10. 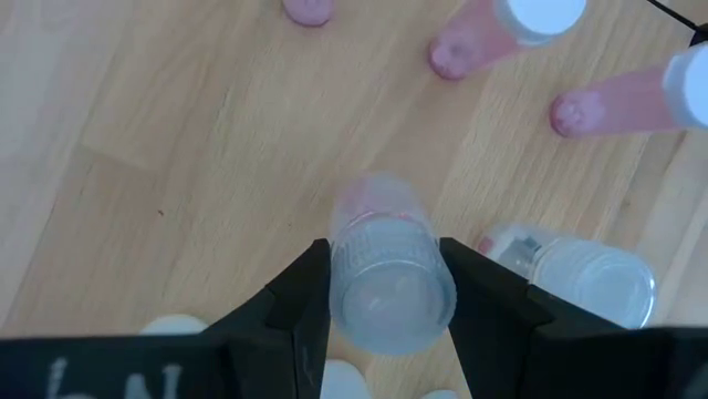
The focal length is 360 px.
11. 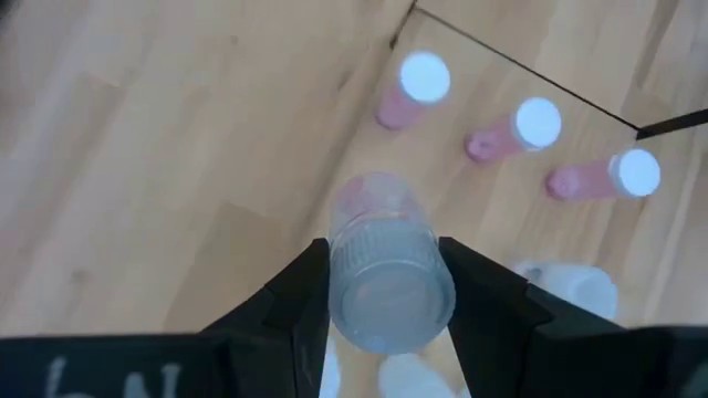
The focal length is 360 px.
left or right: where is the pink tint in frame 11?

right

